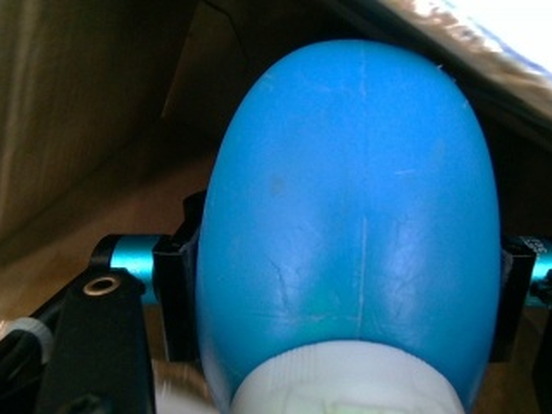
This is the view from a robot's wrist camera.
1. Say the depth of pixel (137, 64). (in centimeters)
15.8 centimeters or so.
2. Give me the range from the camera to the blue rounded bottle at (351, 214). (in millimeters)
Close to 69 millimeters.
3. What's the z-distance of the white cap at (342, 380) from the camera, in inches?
2.2 inches, roughly.
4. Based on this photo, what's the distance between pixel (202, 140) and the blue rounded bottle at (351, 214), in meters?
About 0.180 meters, straight-line.
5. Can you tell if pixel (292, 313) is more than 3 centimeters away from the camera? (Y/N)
Y.
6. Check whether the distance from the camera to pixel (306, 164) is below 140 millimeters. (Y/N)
Y.
